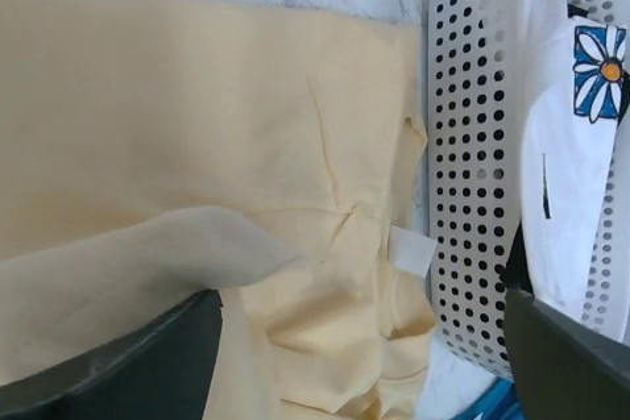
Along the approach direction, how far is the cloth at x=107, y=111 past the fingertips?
8.9 cm
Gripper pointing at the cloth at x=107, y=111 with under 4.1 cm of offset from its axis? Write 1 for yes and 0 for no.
0
